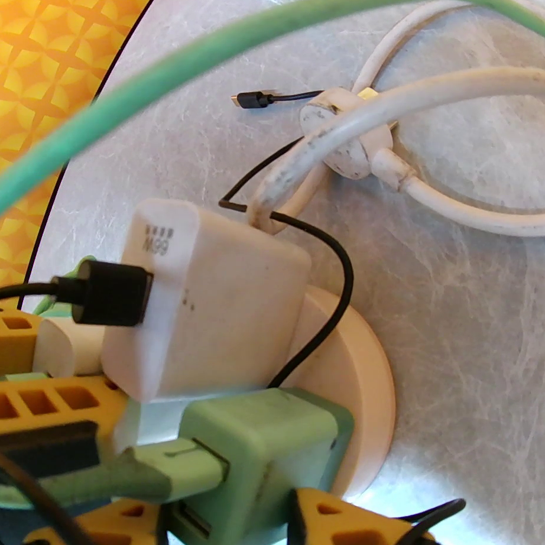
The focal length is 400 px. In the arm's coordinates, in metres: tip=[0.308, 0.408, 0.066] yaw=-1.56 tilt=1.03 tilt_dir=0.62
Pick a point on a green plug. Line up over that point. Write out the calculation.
Green plug: pixel (264, 440)
Going straight down, the gripper lands at: (227, 491)
Error right in the image ≈ 0.018 m
Error up in the image ≈ 0.015 m
Image right, in the arm's axes = (cos(yaw), sin(yaw)) = (cos(-1.56), sin(-1.56)) = (0.011, -1.000)
Image up, in the arm's axes = (-sin(yaw), cos(yaw)) = (1.000, 0.011)
Move = error right × image right + error up × image up = 0.018 × (0.011, -1.000) + 0.015 × (1.000, 0.011) = (0.015, -0.018) m
Target = tip + move = (0.308, 0.408) + (0.015, -0.018) = (0.323, 0.390) m
Distance to move = √(0.015² + (-0.018)²) = 0.023 m
Already lined up (within 0.02 m)? 0.023 ≥ 0.02, so no
